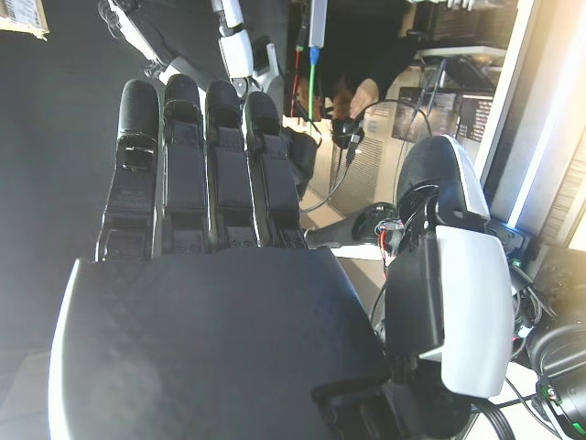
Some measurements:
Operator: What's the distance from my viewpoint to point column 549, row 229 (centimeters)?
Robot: 35.1 cm.
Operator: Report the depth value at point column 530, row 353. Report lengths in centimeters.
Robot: 30.3 cm.
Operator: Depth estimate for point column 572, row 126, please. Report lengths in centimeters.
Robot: 32.1 cm.
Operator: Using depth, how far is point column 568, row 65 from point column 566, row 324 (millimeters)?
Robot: 295 mm.
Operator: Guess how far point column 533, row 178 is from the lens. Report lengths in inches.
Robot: 14.4 in.
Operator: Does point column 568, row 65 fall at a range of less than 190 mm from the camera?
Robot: No.
